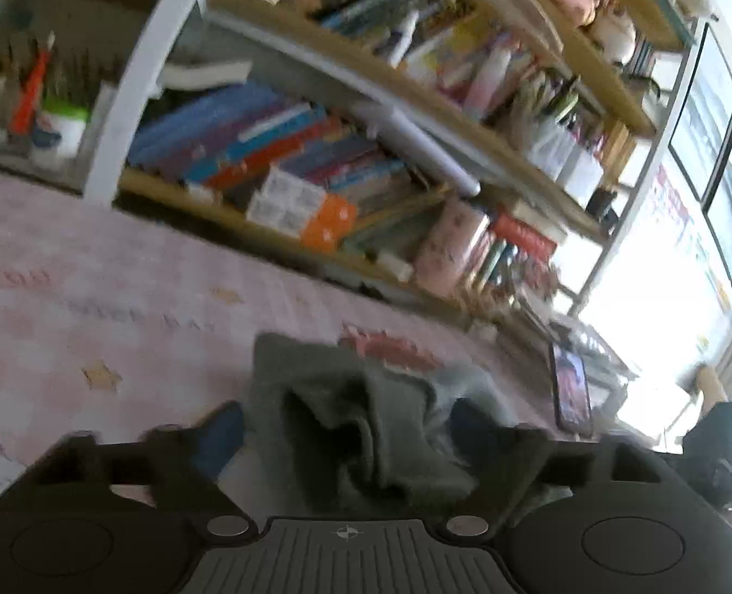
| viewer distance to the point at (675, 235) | 140.4cm |
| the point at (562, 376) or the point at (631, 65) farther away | the point at (631, 65) |
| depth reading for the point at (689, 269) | 160.0cm |
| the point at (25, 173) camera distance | 41.2cm |
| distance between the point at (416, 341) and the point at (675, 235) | 157.5cm |
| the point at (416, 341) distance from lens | 56.8cm |
